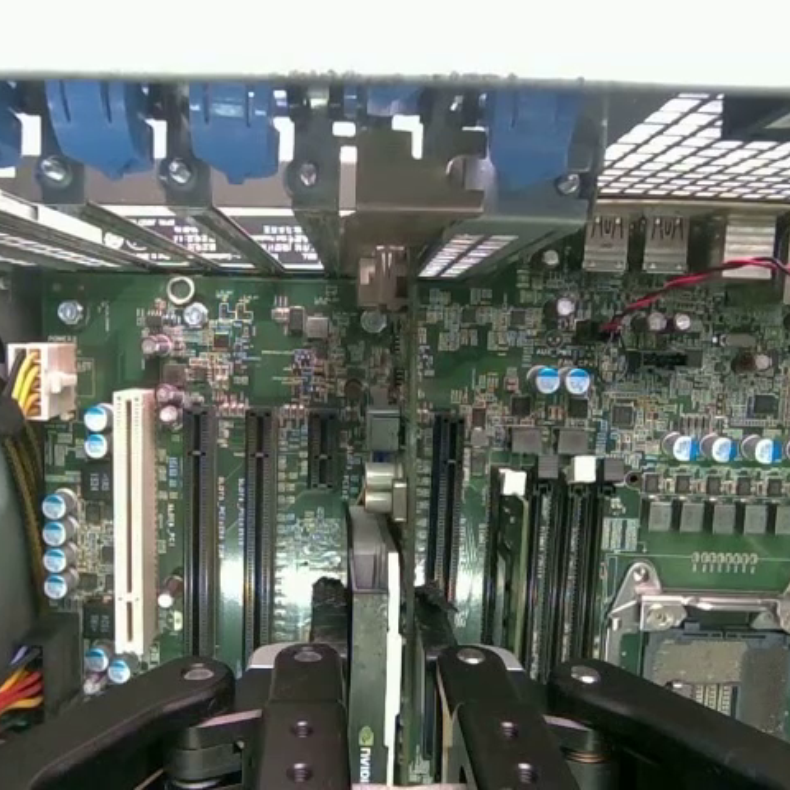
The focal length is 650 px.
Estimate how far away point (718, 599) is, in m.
0.215
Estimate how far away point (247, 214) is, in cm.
11.3
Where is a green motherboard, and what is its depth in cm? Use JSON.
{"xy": [298, 346], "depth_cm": 21.3}
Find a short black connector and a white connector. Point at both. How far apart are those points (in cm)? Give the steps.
Short black connector: at (316, 448), depth: about 21.3 cm
White connector: at (127, 494), depth: about 20.7 cm
Gap across the image: about 6.2 cm
Depth gap = 21.3 - 20.7 = 0.6 cm
Total distance = sqrt(gap across the image^2 + depth gap^2) = sqrt(6.2^2 + 0.6^2) = 6.2 cm
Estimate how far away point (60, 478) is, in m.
0.217
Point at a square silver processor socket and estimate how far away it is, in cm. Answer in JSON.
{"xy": [710, 634], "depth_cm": 21.6}
